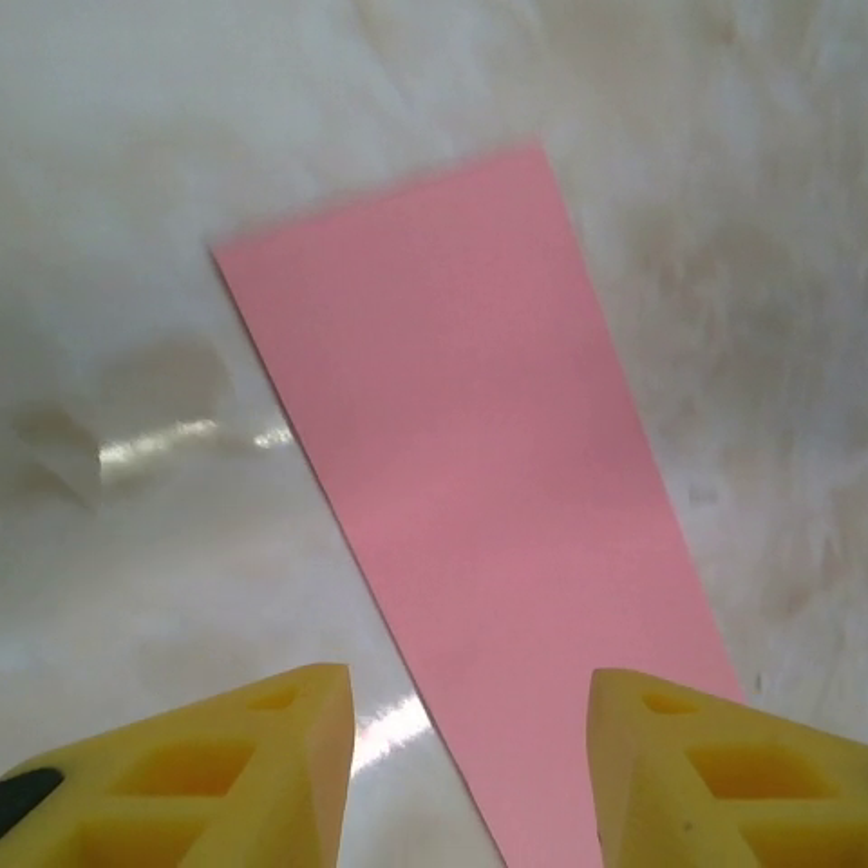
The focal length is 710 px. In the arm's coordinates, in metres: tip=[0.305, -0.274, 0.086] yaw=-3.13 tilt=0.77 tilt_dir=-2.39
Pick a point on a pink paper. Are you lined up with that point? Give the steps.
Pink paper: pixel (427, 324)
Going straight down, the gripper lands at: (278, 609)
Offset right in the image: about 0.035 m
Offset up in the image: about 0.065 m
Image right, in the arm's axes = (cos(yaw), sin(yaw)) = (cos(-3.13), sin(-3.13)) = (-1.000, -0.012)
Image up, in the arm's axes = (-sin(yaw), cos(yaw)) = (0.012, -1.000)
Move = offset right * image right + offset up * image up = 0.035 * (-1.000, -0.012) + 0.065 * (0.012, -1.000) = (-0.034, -0.065) m
New position = tip + move = (0.305, -0.274) + (-0.034, -0.065) = (0.271, -0.339) m
Distance to move = sqrt((-0.034)^2 + (-0.065)^2) = 0.073 m
Lined up (within 0.02 m)? 0.073 >= 0.02, so no
